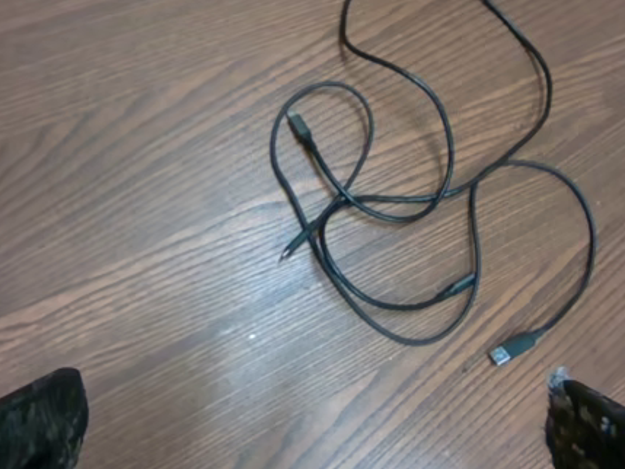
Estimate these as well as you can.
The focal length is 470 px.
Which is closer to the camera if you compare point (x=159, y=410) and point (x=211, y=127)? Point (x=159, y=410).
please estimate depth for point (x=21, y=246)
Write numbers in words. Thirteen inches.
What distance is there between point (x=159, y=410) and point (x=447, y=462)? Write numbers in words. Nine inches.
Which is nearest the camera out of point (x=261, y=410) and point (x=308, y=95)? Point (x=261, y=410).
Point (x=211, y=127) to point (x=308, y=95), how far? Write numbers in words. Four inches.
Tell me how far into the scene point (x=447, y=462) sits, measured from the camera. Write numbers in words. Fourteen inches.
